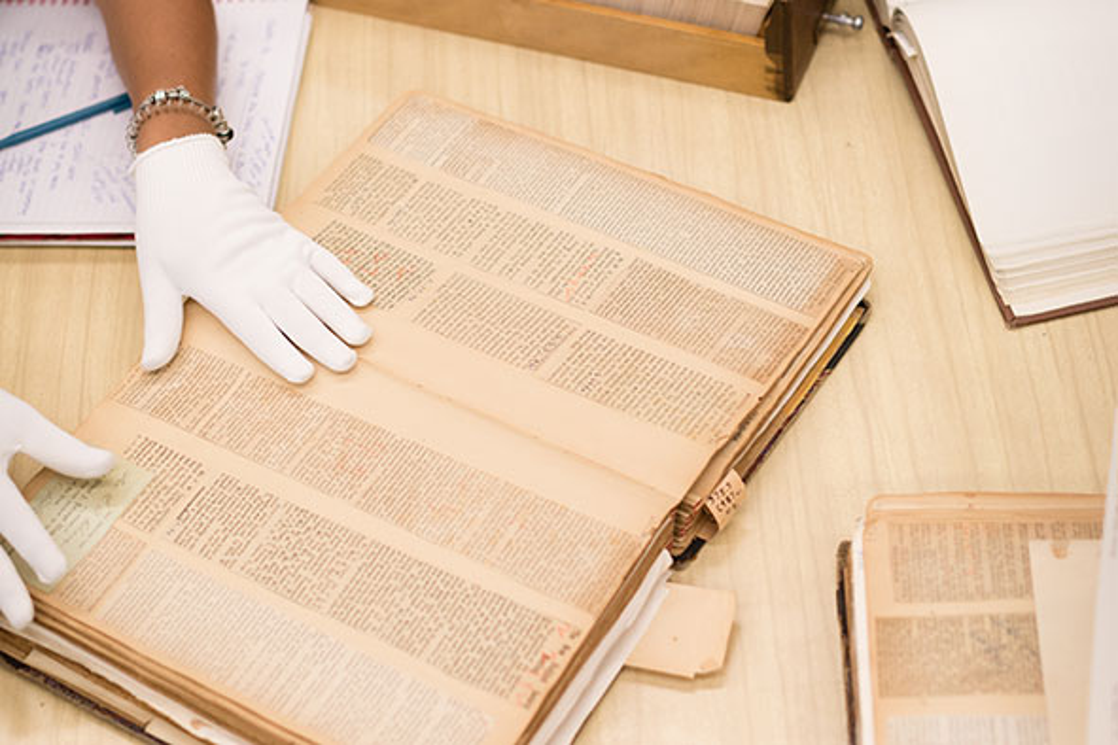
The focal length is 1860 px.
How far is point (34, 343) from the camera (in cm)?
123.5
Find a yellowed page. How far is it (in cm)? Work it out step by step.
Location: (570, 290)
Edges: (309, 193), (797, 363)
Size in pixels = √((797 - 309)² + (363 - 193)²) = 517 px
Physical size ≈ 33.1 cm
Depth = focal length · physical size / size in pixels = 1860 · 33.1 / 517 = 119.1 cm
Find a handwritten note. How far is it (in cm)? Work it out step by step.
Location: (84, 511)
Edges: (17, 566), (137, 466)
Size in pixels = √((137 - 17)² + (566 - 466)²) = 156 px
Physical size ≈ 9.3 cm
Depth = focal length · physical size / size in pixels = 1860 · 9.3 / 156 = 110.9 cm
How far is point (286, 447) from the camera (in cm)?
112.5
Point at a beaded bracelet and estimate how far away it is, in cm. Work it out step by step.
Location: (176, 104)
Edges: (133, 114), (224, 114)
Size in pixels = 224 - 133 = 91 px
Physical size ≈ 6.2 cm
Depth = focal length · physical size / size in pixels = 1860 · 6.2 / 91 = 126.7 cm
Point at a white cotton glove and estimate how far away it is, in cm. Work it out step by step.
Location: (237, 265)
Edges: (133, 167), (352, 365)
Size in pixels = √((352 - 133)² + (365 - 167)²) = 295 px
Physical size ≈ 19.1 cm
Depth = focal length · physical size / size in pixels = 1860 · 19.1 / 295 = 120.4 cm
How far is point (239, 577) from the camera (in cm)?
107.5
